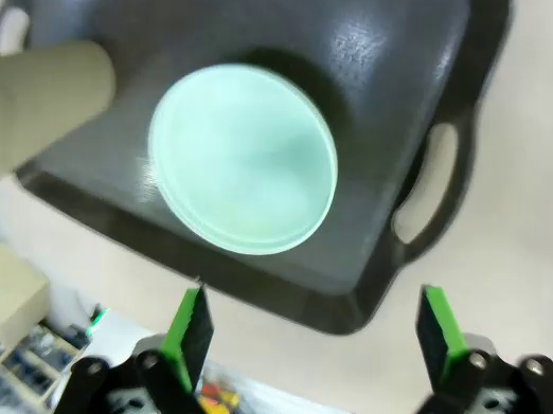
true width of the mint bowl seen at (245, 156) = 0.115 m
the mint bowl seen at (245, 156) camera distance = 0.260 m
